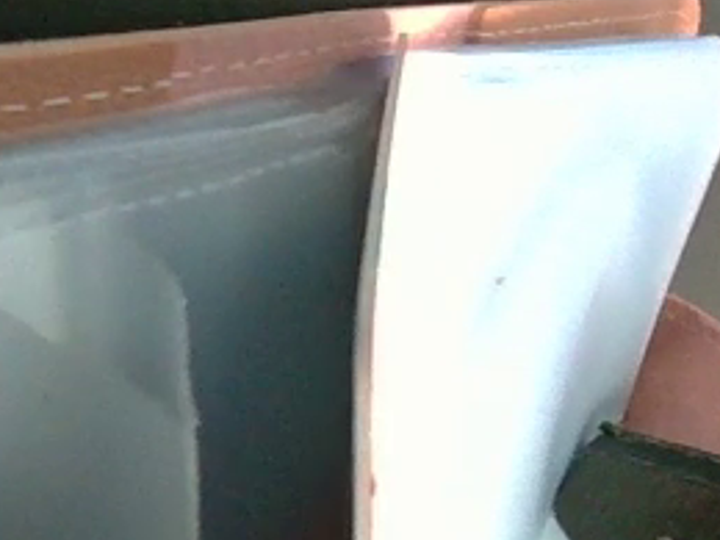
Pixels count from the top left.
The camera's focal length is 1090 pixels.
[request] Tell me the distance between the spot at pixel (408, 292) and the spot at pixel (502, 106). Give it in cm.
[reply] 2.1 cm
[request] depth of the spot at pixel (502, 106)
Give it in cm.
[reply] 11.0 cm
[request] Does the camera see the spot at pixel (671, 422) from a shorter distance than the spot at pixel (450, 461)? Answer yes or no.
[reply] no
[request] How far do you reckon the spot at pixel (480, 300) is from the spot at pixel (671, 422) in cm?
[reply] 5.5 cm
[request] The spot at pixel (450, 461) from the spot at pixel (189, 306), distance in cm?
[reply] 5.0 cm
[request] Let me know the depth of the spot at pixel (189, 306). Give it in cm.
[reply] 8.7 cm
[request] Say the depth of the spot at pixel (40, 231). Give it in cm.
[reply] 7.2 cm
